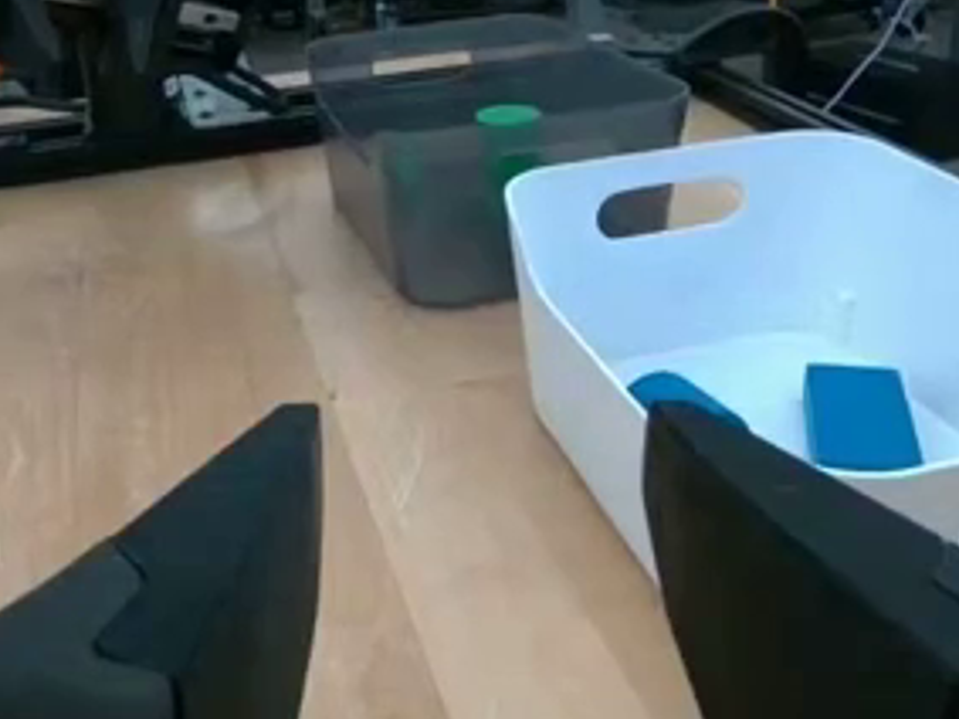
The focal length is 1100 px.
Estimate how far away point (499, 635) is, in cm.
29.4
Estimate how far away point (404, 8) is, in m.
3.840
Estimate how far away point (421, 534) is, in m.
0.334
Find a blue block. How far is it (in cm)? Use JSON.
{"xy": [862, 435], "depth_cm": 33.4}
